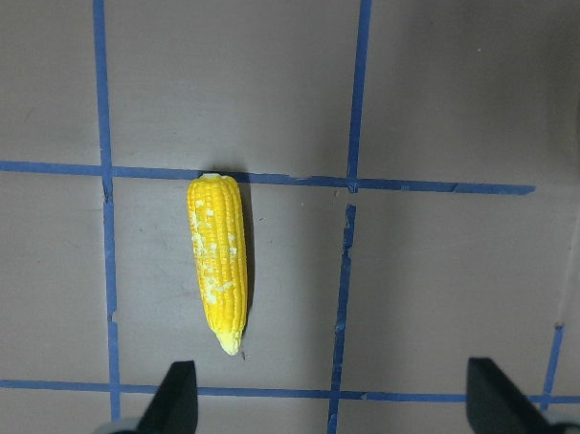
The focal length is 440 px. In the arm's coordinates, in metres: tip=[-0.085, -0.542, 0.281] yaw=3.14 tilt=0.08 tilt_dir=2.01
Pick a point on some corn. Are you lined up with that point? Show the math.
Corn: pixel (218, 262)
Going straight down, the gripper lands at: (297, 214)
Offset right in the image: about -0.075 m
Offset up in the image: about -0.033 m
Image right, in the arm's axes = (cos(yaw), sin(yaw)) = (cos(3.14), sin(3.14)) = (-1.000, 0.002)
Image up, in the arm's axes = (-sin(yaw), cos(yaw)) = (-0.002, -1.000)
Move = offset right * image right + offset up * image up = -0.075 * (-1.000, 0.002) + (-0.033) * (-0.002, -1.000) = (0.075, 0.033) m
Target = tip + move = (-0.085, -0.542) + (0.075, 0.033) = (-0.010, -0.509) m
Length of the move = sqrt(0.075^2 + 0.033^2) = 0.082 m
Lined up (within 0.02 m)? 0.082 >= 0.02, so no
